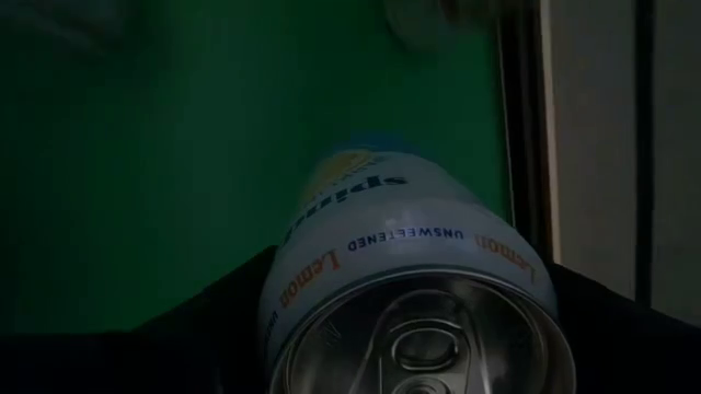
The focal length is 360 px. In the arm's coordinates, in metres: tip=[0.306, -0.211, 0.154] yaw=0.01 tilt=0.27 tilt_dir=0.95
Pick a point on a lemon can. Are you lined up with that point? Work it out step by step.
Lemon can: pixel (410, 284)
Going straight down, the gripper lands at: (385, 259)
Offset right in the image ≈ -0.006 m, ignoring height (the point only appears right of the landing spot because of the viewpoint)
Offset up in the image ≈ 0.009 m, ignoring height (the point only appears below the landing spot because of the viewpoint)
Image right, in the arm's axes = (cos(yaw), sin(yaw)) = (cos(0.01), sin(0.01)) = (1.000, 0.010)
Image up, in the arm's axes = (-sin(yaw), cos(yaw)) = (-0.010, 1.000)
Move = offset right × image right + offset up × image up = -0.006 × (1.000, 0.010) + 0.009 × (-0.010, 1.000) = (-0.006, 0.009) m
Goal = tip + move = (0.306, -0.211) + (-0.006, 0.009) = (0.300, -0.202) m
Length of the move = √((-0.006)² + 0.009²) = 0.011 m
Lined up (within 0.02 m)? 0.011 < 0.02, so yes
